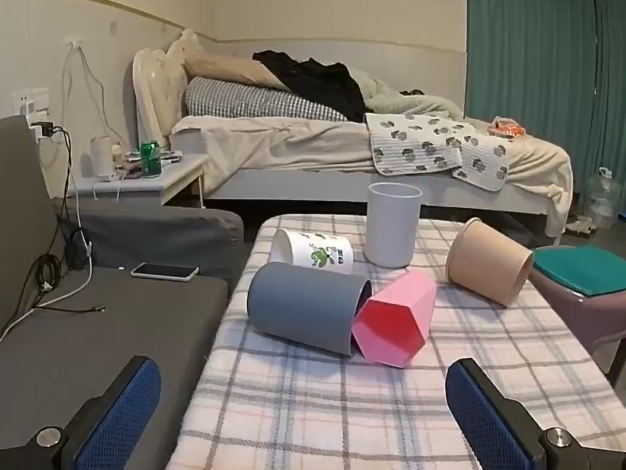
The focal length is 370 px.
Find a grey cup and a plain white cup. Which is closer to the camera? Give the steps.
Grey cup: pixel (310, 306), depth ≈ 30.3 cm
Plain white cup: pixel (392, 202), depth ≈ 43.7 cm
Comparison: 30.3 < 43.7
Answer: grey cup
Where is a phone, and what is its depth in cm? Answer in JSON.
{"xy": [145, 271], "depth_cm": 85.7}
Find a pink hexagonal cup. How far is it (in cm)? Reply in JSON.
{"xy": [392, 324], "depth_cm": 29.5}
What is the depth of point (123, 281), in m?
0.81
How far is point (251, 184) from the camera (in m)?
1.57
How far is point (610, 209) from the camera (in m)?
2.08
